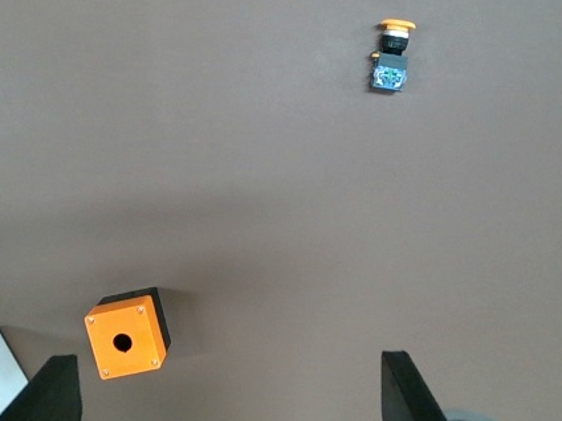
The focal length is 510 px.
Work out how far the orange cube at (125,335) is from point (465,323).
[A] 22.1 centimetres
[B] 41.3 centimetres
B
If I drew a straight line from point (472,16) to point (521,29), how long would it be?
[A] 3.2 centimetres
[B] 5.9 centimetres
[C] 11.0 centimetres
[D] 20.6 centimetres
B
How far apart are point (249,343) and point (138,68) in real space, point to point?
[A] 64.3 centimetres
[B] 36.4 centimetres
B
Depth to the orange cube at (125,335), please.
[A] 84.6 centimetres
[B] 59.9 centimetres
B
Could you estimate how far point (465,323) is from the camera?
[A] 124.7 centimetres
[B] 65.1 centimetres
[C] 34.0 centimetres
B
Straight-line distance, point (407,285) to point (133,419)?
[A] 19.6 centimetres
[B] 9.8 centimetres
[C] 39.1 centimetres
C
